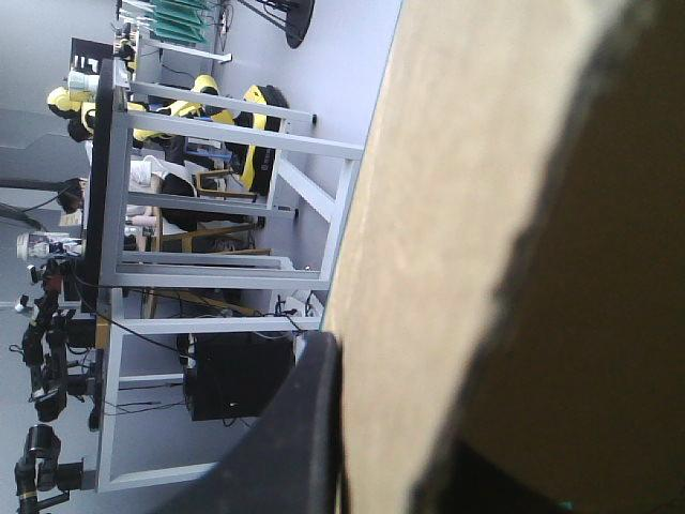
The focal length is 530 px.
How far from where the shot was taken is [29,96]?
207.95 inches

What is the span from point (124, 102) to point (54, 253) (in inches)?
21.96

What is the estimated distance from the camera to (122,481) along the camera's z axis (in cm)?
209.2

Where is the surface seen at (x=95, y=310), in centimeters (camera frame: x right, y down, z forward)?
(-84.9, 27.9, 186.8)

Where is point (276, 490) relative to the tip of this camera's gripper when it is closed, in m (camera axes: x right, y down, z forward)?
(-0.009, -0.001, -0.058)

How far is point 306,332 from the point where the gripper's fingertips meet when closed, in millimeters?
2130

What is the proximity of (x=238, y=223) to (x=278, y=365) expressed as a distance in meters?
1.664

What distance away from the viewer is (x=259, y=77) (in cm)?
416.2

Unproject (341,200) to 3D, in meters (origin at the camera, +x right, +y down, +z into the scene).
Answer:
(0.015, -0.126, 2.237)

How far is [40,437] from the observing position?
1.870 metres

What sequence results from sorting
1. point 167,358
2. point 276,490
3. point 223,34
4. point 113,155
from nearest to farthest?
point 276,490 < point 113,155 < point 167,358 < point 223,34

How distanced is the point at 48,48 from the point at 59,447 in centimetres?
454.8

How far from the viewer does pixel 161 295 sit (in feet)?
9.141

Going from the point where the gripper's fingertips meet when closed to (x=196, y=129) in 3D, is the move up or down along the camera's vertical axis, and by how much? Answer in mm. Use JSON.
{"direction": "up", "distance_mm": 384}

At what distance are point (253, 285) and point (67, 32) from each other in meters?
4.465

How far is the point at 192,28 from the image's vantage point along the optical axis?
3647 mm

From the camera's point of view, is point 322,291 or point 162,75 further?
point 162,75

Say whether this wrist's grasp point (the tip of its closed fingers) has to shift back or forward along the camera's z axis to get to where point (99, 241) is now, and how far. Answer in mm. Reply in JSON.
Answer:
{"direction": "forward", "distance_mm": 1669}

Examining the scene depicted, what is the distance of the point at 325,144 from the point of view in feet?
6.662

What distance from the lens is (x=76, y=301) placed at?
6.353 feet

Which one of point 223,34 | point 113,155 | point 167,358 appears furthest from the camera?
point 223,34

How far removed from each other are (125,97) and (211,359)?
1086 millimetres

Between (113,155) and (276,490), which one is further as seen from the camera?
(113,155)

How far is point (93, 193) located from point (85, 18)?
14.202 ft

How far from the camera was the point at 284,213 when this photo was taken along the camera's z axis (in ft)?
10.332

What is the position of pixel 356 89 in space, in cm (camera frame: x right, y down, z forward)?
(9.0, -68.5, 256.7)
